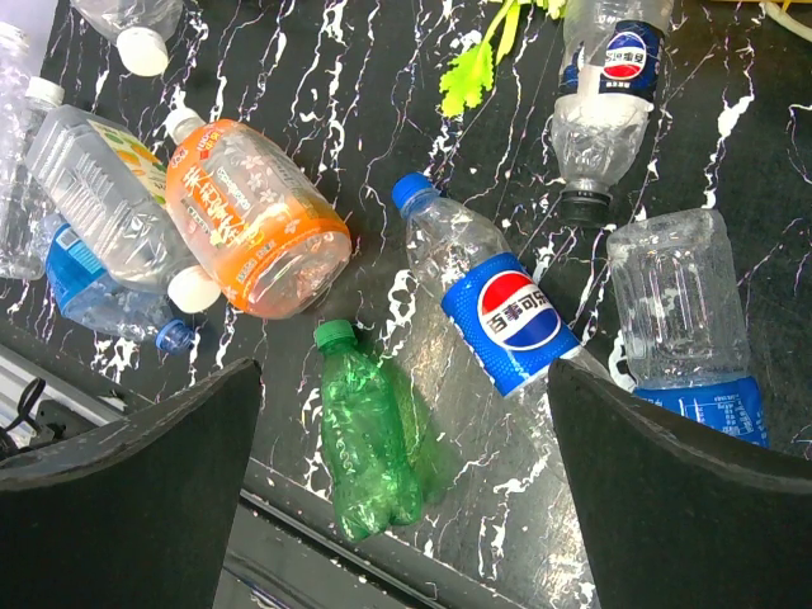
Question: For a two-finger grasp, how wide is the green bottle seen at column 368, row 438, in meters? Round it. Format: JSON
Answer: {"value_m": 0.06}

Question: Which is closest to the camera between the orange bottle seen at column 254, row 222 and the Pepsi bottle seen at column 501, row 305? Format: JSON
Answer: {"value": "Pepsi bottle"}

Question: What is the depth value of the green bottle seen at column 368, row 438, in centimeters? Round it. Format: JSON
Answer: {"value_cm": 34}

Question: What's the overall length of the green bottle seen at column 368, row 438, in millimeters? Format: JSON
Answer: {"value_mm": 155}

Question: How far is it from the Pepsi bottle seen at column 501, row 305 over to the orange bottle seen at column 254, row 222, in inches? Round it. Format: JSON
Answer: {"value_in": 7}

